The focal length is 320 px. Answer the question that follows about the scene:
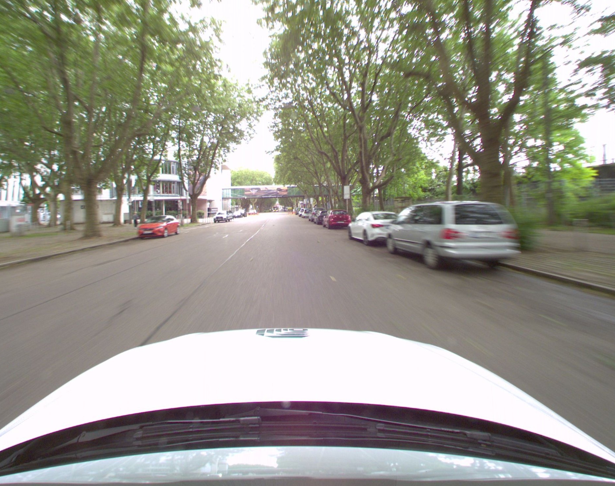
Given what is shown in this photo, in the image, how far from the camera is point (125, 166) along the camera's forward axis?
3325cm

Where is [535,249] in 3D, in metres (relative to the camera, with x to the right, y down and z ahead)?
(6.89, 0.12, 10.54)

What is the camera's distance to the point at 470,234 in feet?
25.5

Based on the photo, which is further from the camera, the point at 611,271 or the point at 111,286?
the point at 611,271

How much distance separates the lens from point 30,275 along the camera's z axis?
811cm

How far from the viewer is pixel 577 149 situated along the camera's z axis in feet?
93.2

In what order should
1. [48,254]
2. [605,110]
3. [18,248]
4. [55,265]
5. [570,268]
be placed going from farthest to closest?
[605,110], [18,248], [48,254], [55,265], [570,268]

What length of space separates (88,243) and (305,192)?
58691mm

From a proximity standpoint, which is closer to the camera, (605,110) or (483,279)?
(483,279)

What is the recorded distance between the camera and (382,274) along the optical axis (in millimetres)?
7751

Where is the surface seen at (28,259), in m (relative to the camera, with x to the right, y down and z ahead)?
(-10.27, 0.61, 10.93)

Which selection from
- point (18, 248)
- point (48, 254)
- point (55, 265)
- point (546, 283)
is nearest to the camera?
point (546, 283)

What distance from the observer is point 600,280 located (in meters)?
6.75

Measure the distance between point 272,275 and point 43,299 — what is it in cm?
445

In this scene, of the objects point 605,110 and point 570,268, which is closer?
point 570,268

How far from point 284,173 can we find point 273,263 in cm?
4492

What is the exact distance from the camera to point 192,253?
1141cm

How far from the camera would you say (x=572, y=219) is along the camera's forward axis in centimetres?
1842

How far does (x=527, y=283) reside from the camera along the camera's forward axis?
7.01 metres

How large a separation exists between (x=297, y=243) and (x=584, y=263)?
9111mm

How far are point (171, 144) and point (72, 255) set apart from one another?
135ft

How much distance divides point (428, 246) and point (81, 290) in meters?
8.13

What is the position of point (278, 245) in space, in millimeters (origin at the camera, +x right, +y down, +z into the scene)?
(-1306, 74, 13604)
